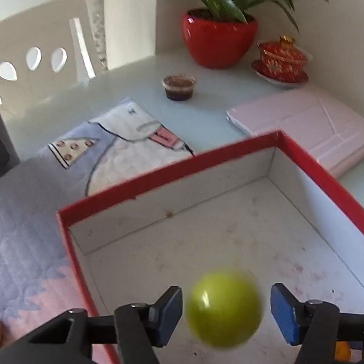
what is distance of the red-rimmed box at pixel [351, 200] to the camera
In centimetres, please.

20.8

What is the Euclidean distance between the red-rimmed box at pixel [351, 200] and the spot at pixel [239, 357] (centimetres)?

16.0

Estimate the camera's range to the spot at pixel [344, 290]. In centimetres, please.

21.6

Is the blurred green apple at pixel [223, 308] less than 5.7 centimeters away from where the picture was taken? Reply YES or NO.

NO

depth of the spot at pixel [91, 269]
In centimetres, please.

23.7

